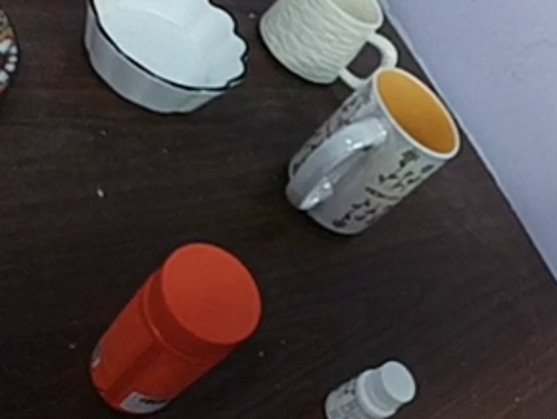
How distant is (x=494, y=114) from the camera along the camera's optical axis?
0.827 m

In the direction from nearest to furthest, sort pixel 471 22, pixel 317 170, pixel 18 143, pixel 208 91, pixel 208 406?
pixel 208 406, pixel 18 143, pixel 317 170, pixel 208 91, pixel 471 22

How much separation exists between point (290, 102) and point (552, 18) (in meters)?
0.390

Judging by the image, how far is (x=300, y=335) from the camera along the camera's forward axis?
0.453 metres

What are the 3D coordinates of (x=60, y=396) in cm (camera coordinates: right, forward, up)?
(-12.1, 33.1, -10.0)

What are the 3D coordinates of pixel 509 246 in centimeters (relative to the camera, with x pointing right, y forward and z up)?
(26.1, 69.8, -4.1)

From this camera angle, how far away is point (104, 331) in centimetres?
37.0

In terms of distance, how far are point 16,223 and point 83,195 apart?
5.5 cm

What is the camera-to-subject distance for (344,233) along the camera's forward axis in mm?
543

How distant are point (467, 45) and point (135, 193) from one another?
0.577 meters

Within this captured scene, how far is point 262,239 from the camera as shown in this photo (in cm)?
48.6

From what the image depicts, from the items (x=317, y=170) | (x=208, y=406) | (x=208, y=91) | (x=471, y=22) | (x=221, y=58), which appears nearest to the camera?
(x=208, y=406)

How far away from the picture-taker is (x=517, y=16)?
2.573 ft

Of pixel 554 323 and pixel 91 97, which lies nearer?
pixel 91 97

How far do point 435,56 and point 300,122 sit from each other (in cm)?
37.0

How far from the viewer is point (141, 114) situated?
489 millimetres

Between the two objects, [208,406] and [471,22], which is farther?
[471,22]

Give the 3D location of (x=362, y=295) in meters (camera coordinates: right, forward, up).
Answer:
(0.067, 0.514, -0.069)

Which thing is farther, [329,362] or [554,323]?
[554,323]

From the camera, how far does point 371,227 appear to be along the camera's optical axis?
0.569 m

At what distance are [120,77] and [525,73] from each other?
54.7 centimetres

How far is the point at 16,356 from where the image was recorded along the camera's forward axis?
1.082 ft

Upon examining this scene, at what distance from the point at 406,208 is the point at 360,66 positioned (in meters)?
0.196
